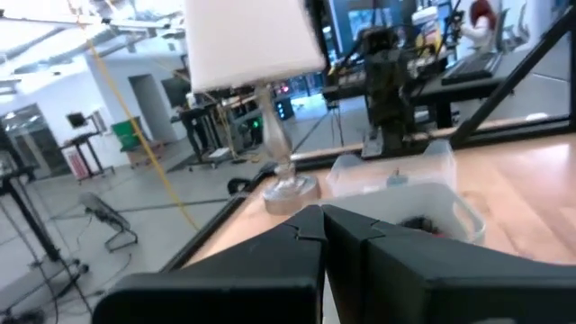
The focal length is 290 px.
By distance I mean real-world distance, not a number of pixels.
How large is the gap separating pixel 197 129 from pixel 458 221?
449.6cm

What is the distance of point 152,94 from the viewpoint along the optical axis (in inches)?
205.05

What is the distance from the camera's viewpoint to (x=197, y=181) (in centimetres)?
403.8

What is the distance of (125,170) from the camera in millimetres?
5383

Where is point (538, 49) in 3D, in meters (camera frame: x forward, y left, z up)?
(0.562, -0.484, 0.226)

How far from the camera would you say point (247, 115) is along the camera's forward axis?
15.041 feet

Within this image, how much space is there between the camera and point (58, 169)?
15.368 ft

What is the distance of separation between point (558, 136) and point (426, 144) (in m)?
0.247

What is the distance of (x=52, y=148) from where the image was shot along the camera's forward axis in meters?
4.635

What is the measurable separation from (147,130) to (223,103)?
197.6cm

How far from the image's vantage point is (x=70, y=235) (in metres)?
3.443

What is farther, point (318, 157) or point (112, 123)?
point (112, 123)

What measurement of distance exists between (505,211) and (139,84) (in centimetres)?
579.5

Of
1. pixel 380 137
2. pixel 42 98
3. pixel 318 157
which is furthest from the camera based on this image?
pixel 42 98

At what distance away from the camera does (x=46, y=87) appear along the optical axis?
4604 mm

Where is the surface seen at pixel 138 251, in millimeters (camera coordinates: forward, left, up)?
(2636, 1387, -790)

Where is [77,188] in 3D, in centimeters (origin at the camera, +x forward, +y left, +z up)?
(456.9, 336.7, -37.5)

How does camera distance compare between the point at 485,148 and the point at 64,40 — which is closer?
the point at 485,148

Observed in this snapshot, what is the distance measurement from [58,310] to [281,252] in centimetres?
285.5

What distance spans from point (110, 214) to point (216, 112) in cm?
210.2

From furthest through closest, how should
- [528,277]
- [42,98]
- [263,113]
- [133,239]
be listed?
1. [42,98]
2. [133,239]
3. [263,113]
4. [528,277]

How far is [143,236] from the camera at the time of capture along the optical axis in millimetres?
2931
